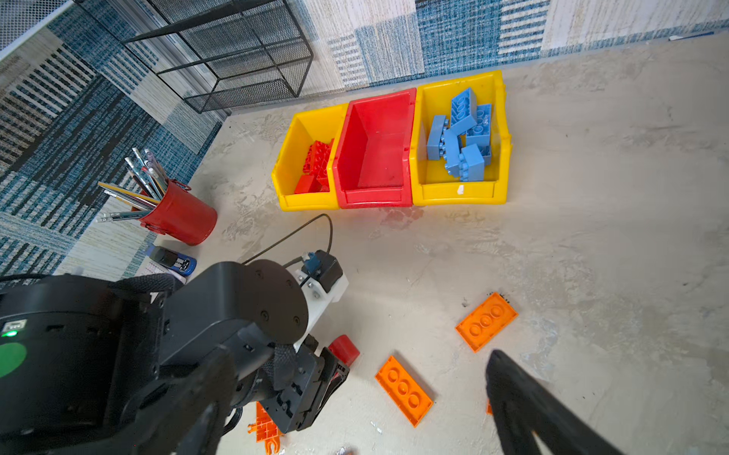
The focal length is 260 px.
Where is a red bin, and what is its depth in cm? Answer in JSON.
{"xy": [370, 168], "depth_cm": 47.7}
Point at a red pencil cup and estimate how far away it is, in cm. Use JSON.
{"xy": [183, 217], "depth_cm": 51.5}
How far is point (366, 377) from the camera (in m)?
0.327
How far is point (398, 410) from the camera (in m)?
0.299
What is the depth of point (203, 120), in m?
0.789
